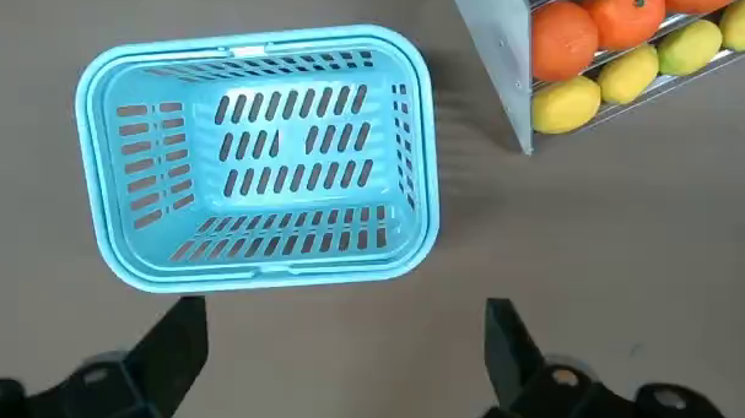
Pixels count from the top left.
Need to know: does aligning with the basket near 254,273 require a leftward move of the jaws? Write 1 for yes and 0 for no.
1
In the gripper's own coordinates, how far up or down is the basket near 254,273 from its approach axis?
In the gripper's frame, the vertical correction needed to align with the basket near 254,273 is 4.0 in down.
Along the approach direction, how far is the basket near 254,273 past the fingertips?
Only counting the approach direction, the basket near 254,273 is forward of the fingertip plane by 11.1 in.
